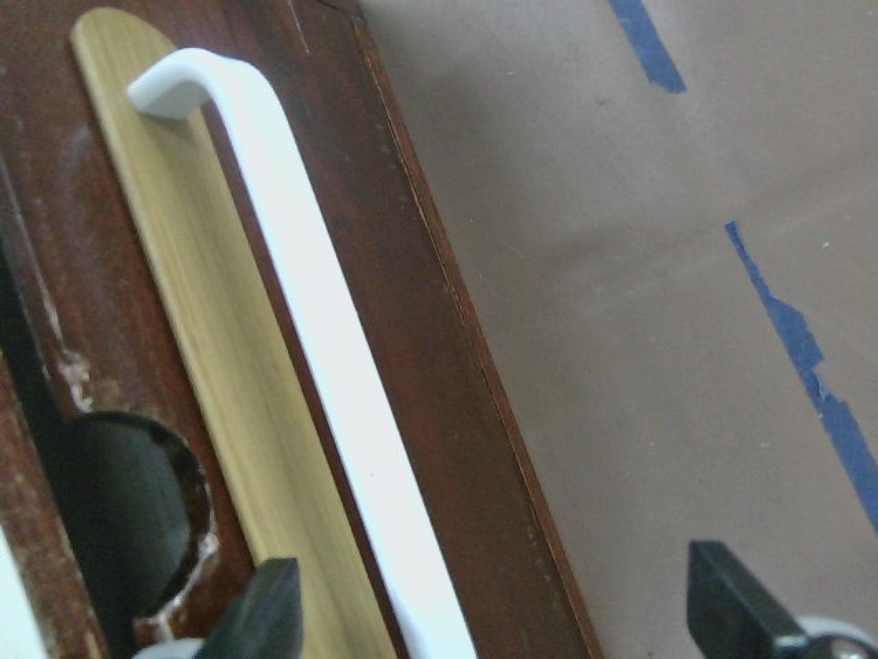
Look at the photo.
What move in the plane normal to the approach direction makes the tool tip face the white bar handle head-on, in cm?

left: 6.6, then up: 11.5

